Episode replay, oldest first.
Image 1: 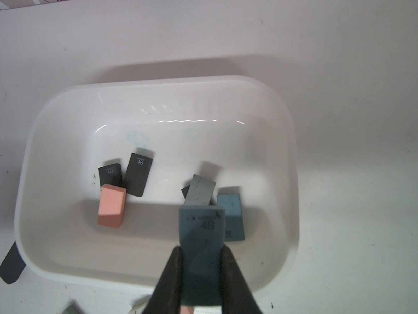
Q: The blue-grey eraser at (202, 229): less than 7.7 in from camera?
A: yes
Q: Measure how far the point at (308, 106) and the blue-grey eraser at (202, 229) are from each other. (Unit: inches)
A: 7.4 in
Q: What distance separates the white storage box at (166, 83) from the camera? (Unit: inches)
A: 6.2 in
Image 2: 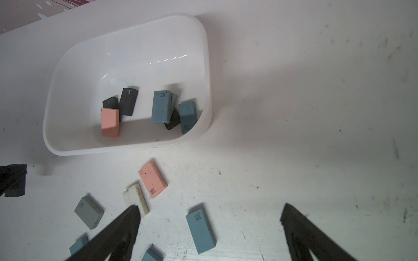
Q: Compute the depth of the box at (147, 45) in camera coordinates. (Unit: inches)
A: 9.1 in
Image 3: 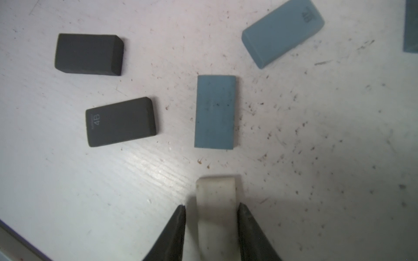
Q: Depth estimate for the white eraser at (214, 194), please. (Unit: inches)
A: 3.6 in
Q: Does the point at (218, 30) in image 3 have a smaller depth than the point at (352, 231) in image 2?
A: yes
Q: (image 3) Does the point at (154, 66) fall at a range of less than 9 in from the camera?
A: yes
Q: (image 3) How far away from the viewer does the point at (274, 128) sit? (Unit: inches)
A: 3.9 in
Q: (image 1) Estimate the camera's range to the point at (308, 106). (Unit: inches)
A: 8.2 in
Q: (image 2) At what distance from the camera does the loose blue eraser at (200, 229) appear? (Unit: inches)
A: 7.4 in
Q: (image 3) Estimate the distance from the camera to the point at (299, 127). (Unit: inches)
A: 3.8 in
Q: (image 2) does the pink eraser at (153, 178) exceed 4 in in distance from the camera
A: yes
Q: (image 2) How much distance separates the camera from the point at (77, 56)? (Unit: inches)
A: 9.3 in
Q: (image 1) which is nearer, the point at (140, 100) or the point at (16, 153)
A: the point at (140, 100)
